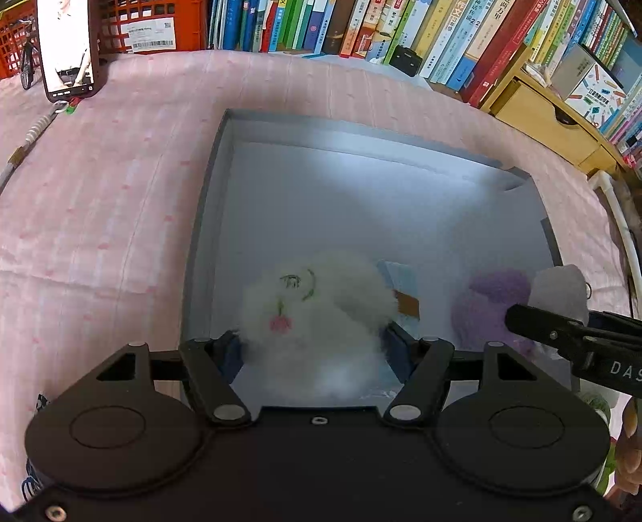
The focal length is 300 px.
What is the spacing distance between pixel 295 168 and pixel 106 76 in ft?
0.814

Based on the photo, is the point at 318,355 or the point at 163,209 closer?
the point at 318,355

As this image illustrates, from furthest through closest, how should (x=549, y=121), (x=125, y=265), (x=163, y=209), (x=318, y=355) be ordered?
(x=549, y=121)
(x=163, y=209)
(x=125, y=265)
(x=318, y=355)

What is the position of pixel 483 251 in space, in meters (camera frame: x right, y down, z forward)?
(0.138, -0.001, 0.225)

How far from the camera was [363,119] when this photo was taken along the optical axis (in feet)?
0.860

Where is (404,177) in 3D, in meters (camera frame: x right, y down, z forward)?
(0.070, -0.062, 0.233)

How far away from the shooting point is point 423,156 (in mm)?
232

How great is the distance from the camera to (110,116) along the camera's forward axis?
0.203m

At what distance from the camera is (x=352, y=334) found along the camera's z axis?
121 millimetres

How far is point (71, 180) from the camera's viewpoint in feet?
0.563

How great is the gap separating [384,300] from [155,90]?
27.1cm

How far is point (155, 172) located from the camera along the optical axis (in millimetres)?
190

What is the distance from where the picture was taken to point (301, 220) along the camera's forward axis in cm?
19.8

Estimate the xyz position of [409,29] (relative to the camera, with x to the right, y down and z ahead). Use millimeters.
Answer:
(113, -278, 284)

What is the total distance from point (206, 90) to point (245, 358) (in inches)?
9.29

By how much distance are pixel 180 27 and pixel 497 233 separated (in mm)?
377

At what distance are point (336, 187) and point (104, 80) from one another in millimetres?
276

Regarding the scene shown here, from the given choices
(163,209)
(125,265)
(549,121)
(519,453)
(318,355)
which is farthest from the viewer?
(549,121)

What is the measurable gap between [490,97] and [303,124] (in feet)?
0.961

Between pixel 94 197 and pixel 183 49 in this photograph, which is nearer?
pixel 94 197

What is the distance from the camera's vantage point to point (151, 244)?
0.169 metres

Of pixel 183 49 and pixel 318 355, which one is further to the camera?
pixel 183 49

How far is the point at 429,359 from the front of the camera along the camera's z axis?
0.084 m
